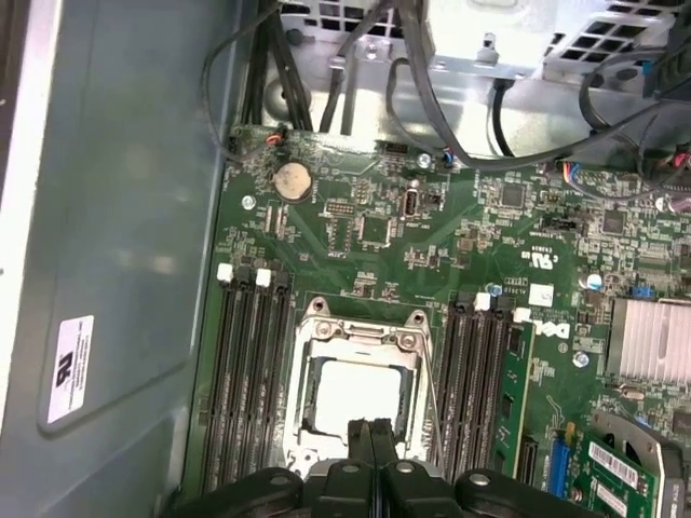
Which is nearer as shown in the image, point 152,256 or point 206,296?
point 152,256

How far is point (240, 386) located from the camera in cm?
23.6

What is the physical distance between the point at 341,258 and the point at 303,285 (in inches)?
1.02

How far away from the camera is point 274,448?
236 millimetres

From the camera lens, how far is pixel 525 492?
0.100 m

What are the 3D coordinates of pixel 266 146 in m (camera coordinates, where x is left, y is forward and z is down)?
(0.040, 0.222, -0.061)

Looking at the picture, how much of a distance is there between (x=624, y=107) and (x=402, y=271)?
0.553 ft

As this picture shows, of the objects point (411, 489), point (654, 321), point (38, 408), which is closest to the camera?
point (411, 489)

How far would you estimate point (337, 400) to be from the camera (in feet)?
0.750

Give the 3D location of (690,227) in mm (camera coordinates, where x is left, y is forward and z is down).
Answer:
(-194, 237, -20)

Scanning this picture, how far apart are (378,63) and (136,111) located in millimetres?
156

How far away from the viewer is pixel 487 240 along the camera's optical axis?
0.238 meters

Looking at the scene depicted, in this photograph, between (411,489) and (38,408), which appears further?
(38,408)

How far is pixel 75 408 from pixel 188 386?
0.333 ft

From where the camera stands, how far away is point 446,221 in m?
0.239

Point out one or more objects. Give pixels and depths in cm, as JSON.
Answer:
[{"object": "cpu", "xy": [354, 393], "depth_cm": 22.8}]

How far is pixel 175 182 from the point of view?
188mm

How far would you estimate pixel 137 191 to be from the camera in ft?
0.515
